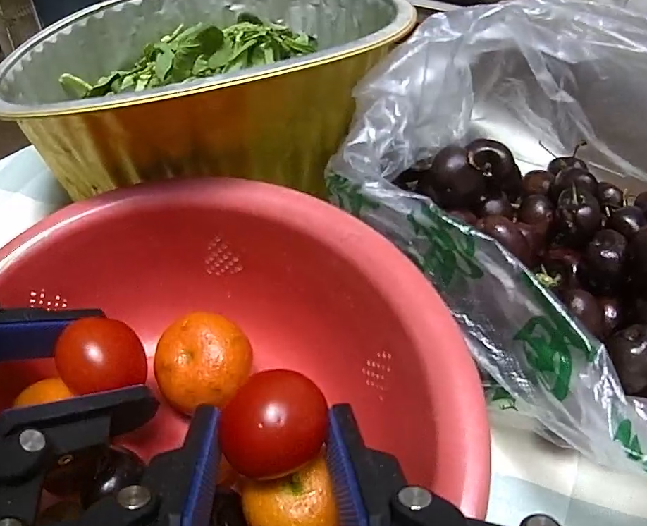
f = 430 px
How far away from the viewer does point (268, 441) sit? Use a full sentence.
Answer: The camera sees point (268, 441) at a depth of 4.1 inches.
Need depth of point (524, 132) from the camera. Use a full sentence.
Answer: The scene depth at point (524, 132) is 9.3 inches.
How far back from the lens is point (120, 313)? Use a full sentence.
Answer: The camera's distance to point (120, 313) comes out to 6.8 inches.
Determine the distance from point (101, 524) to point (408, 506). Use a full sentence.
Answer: In the real scene, point (101, 524) and point (408, 506) are separated by 2.3 inches, point to point.
